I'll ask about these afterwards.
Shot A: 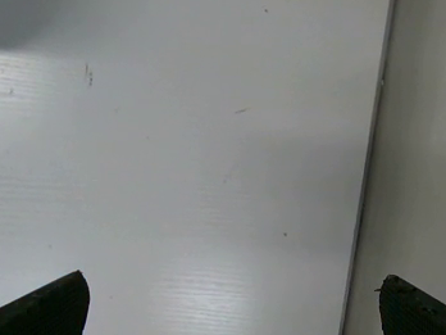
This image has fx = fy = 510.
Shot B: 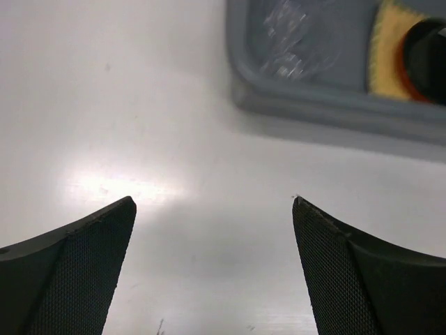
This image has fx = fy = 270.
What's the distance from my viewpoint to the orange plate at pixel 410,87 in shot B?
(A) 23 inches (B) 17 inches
B
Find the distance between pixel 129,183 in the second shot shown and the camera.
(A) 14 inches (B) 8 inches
A
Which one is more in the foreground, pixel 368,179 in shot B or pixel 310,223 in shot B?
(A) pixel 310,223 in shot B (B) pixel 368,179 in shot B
A
